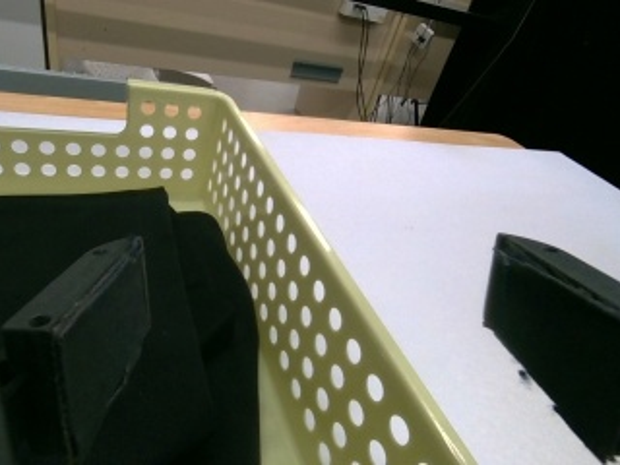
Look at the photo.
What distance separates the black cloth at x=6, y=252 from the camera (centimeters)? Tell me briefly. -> Estimated at 18.5 centimeters.
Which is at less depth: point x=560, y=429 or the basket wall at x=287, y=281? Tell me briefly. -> The basket wall at x=287, y=281 is nearer the lens.
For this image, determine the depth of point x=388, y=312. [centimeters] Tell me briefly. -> Somewhere near 28.1 centimeters.
